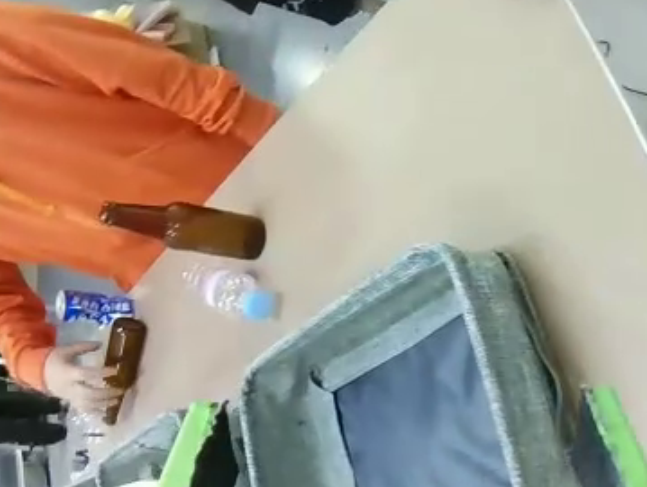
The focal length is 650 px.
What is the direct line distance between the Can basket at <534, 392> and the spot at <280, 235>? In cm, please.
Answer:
41.6
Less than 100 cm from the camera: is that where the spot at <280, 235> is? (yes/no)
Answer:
yes
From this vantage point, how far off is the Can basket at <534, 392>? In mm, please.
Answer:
384
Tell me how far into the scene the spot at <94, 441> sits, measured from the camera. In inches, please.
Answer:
47.8
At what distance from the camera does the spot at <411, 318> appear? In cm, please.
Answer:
53.0
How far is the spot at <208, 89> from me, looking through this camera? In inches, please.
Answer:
40.2
